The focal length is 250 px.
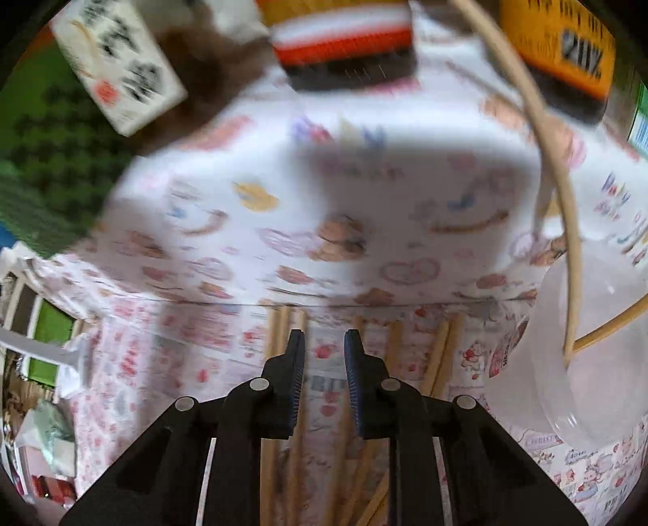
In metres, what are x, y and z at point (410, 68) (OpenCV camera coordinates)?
(0.036, -0.085, 0.072)

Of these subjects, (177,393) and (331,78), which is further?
(177,393)

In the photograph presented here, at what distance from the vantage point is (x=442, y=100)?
0.062 metres

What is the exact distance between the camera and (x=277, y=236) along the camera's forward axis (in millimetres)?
120

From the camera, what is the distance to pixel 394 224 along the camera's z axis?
4.12 inches

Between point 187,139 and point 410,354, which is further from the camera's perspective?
point 410,354

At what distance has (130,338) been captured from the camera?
23.3 centimetres

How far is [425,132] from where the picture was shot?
6.4 cm

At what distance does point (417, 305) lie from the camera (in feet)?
0.590

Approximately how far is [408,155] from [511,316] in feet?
0.533

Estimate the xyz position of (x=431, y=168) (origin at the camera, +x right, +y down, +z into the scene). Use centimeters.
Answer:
(3.7, -3.6, 7.4)

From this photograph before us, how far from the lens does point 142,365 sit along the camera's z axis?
0.687 ft

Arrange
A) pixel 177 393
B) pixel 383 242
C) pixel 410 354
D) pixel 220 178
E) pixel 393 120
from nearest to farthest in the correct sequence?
pixel 393 120 → pixel 220 178 → pixel 383 242 → pixel 410 354 → pixel 177 393

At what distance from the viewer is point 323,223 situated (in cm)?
10.9

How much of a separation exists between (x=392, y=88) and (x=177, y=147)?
10.1cm

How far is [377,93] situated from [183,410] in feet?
0.404

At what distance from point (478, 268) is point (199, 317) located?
241 mm

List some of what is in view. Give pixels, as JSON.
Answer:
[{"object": "green box", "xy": [49, 162]}, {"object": "translucent plastic container", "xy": [600, 364]}, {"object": "white plastic utensil", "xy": [49, 352]}]
